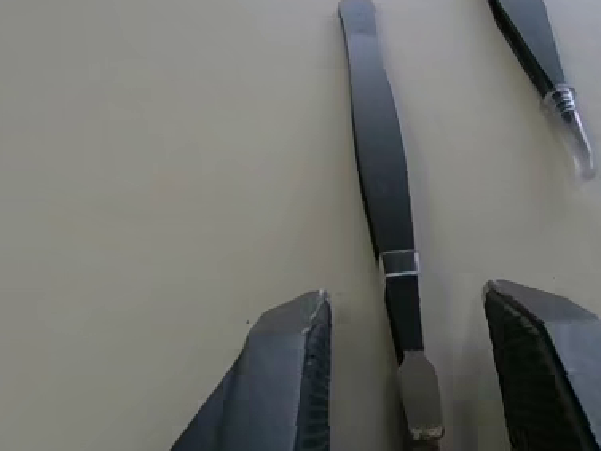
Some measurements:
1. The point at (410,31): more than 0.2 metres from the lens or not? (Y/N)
N
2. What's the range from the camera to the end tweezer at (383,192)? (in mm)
I'd say 116 millimetres.
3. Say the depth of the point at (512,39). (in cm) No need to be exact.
14 centimetres or so.
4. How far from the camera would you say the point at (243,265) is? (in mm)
About 111 millimetres from the camera.
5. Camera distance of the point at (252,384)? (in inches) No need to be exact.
Looks like 3 inches.
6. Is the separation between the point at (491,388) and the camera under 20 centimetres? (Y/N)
Y
